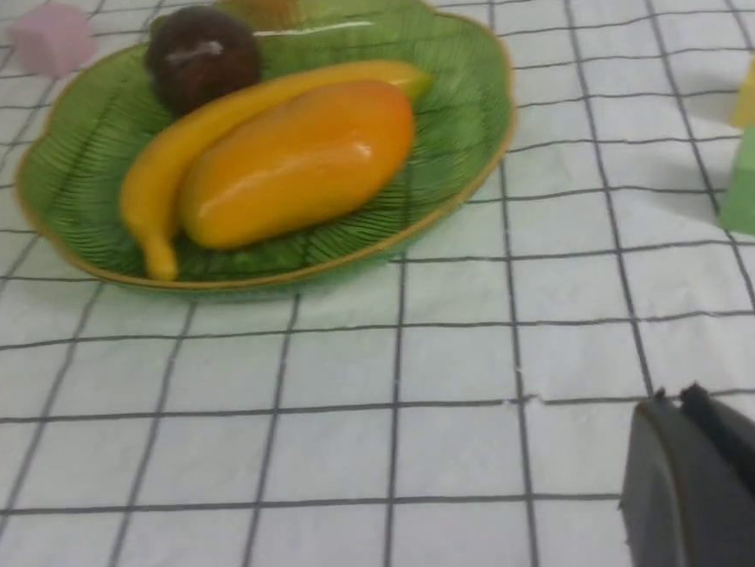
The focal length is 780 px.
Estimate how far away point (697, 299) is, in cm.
32.2
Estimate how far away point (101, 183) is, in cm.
42.2
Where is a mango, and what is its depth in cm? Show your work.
Position in the image: (300, 165)
Endpoints: (179, 202), (414, 123)
Apparent span = √((414 − 179)² + (202 − 123)²) = 248 px
Real span ≈ 11.6 cm
Distance = focal length × real span / apparent span = 780 × 11.6 / 248 = 36.5 cm
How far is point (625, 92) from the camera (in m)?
0.43
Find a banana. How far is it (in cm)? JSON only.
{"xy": [158, 170], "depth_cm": 36.7}
